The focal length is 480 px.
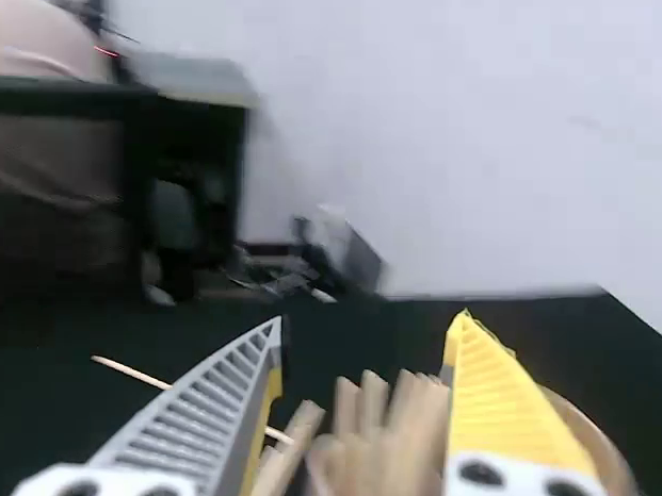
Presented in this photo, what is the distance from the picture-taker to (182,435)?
0.084 m

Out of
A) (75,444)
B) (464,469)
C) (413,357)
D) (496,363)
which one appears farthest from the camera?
(413,357)

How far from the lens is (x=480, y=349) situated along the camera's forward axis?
0.110 meters

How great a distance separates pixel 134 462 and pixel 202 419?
0.54 inches

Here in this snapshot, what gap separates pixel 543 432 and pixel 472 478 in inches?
0.70

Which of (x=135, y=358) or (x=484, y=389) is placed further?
(x=135, y=358)

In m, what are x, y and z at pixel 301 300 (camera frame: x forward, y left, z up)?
(0.557, 0.034, -0.061)

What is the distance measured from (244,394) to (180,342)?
39.8 centimetres

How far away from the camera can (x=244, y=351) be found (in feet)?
0.371

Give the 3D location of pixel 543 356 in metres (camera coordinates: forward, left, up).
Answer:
(0.542, -0.232, -0.118)

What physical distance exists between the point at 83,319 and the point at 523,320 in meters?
0.488

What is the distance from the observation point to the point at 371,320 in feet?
1.807

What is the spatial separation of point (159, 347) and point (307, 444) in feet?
0.550

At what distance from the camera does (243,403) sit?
3.68 inches

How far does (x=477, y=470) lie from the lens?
3.00 inches

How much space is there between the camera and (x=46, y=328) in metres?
0.449

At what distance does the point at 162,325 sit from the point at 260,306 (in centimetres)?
10.6

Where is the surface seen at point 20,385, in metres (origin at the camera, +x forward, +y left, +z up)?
(0.395, 0.255, -0.114)

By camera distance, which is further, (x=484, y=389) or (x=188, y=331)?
(x=188, y=331)

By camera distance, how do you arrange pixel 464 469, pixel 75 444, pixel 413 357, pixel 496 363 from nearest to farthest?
1. pixel 464 469
2. pixel 496 363
3. pixel 75 444
4. pixel 413 357

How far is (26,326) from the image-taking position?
447 millimetres

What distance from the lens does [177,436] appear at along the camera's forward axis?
84mm

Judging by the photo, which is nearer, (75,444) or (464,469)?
(464,469)
